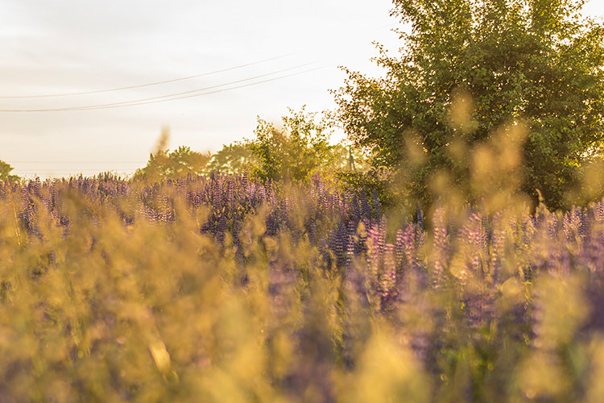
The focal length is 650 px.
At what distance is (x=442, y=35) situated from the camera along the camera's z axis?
32.2ft

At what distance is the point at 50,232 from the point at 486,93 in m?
6.72

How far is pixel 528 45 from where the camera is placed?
9505 mm

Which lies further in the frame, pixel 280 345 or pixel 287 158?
pixel 287 158

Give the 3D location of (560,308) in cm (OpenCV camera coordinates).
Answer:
(91, 37, 225)

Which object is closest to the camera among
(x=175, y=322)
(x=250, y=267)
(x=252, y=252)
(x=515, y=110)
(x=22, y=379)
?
(x=22, y=379)

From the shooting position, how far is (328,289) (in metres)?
3.47

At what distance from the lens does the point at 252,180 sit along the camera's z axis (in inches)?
578

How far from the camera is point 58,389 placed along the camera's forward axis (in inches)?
86.4

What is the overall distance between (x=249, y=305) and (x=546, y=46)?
7.84 meters

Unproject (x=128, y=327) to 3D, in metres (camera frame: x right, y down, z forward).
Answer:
(-0.72, 0.53, 2.70)

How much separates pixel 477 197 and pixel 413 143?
120 centimetres

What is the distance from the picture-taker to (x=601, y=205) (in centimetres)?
692

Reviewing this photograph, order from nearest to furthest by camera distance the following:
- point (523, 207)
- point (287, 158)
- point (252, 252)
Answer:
point (252, 252)
point (523, 207)
point (287, 158)

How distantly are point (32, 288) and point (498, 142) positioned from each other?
691 cm

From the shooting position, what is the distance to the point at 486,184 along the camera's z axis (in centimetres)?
909

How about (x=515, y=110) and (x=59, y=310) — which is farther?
(x=515, y=110)

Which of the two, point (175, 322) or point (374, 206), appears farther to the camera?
point (374, 206)

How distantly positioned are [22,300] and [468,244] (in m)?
2.76

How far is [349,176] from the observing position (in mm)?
10850

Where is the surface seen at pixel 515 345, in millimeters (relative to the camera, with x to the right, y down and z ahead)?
(951, 642, 2870)

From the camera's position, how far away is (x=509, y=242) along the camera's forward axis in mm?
4747

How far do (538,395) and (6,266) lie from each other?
3.08 m
